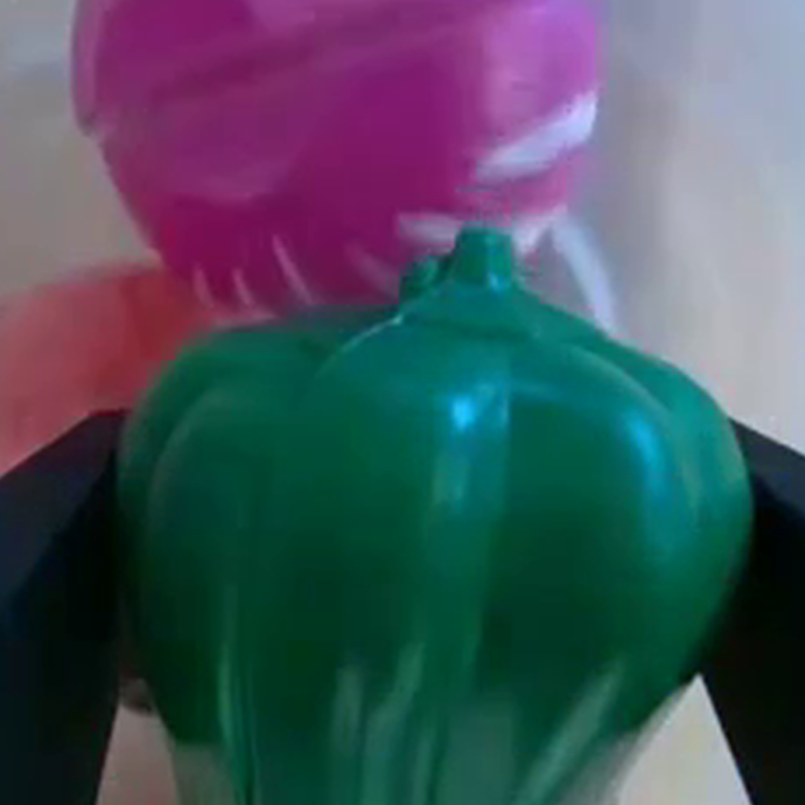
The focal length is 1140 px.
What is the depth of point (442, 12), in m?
0.11
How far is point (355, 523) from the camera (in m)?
0.07
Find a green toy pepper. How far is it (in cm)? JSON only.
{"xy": [439, 502], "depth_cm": 7.4}
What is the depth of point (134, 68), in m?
0.12
